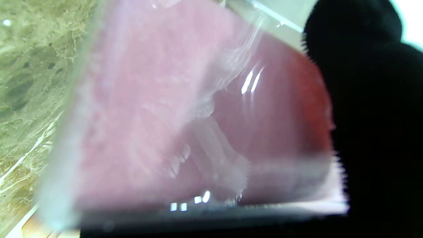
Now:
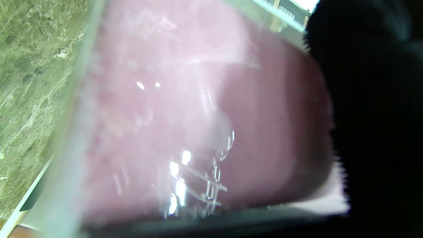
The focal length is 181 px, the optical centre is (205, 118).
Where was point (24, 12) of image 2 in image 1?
out of view
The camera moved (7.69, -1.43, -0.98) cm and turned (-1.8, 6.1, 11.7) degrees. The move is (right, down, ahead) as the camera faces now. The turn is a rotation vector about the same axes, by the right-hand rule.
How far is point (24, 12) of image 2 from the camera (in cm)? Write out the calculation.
Match in image 1: out of view, so can't triangulate
Depth ≈ 17.4 cm
